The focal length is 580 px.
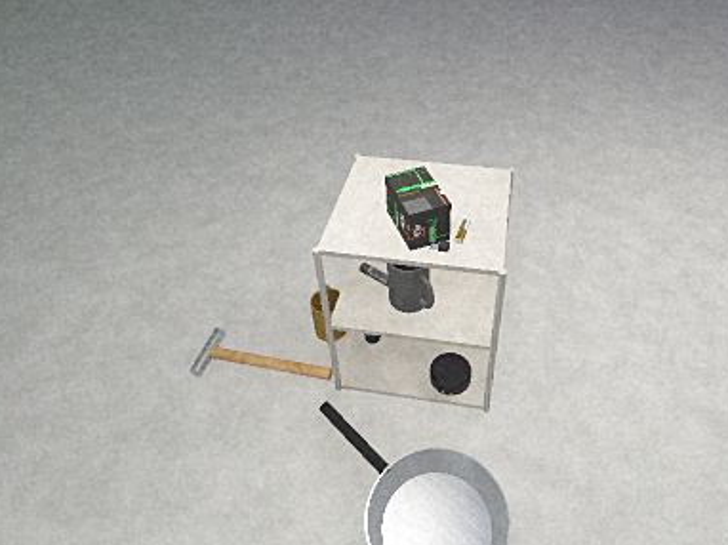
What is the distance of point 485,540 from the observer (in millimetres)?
1011

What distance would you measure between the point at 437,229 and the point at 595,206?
0.851 m

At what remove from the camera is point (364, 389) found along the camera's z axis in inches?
48.27

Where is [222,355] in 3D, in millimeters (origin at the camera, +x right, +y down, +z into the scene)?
(-299, 173, 1298)

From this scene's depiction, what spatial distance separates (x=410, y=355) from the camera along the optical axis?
1271 mm

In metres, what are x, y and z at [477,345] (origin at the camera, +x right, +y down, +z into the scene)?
(0.203, 0.130, 1.042)

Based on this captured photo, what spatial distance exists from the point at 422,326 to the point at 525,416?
0.961 ft

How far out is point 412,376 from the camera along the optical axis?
1.235 metres

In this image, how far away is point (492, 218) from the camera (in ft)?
3.233

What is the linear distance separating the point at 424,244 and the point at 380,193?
16.4 cm

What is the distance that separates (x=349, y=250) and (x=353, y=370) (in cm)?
38.6

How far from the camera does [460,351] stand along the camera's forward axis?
4.158 ft

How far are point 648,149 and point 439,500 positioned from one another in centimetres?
130.2

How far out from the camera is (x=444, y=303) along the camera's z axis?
1.112 metres

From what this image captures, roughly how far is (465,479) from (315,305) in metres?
0.480

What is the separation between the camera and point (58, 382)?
1.313 meters

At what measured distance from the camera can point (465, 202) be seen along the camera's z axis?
3.343ft

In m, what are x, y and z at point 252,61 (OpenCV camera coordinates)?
(-0.454, -0.856, 2.341)
